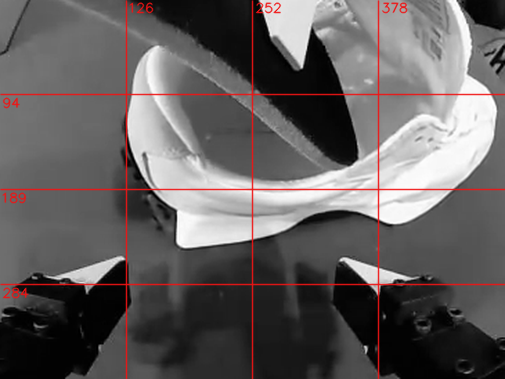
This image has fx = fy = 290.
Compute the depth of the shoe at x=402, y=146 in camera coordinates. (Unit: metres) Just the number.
0.115
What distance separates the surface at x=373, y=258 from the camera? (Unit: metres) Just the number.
0.195
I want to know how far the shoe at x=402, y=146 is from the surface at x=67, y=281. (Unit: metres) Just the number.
0.137
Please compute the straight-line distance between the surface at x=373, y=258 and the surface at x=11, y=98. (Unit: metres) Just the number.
0.372
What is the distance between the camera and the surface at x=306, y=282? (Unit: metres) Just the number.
0.188
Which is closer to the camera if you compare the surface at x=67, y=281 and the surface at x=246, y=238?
surface at x=67, y=281
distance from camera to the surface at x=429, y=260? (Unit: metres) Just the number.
0.195
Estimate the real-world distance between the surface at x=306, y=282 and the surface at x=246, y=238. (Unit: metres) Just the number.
0.050
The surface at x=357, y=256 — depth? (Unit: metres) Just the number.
0.195
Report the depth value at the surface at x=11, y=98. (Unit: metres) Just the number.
0.224
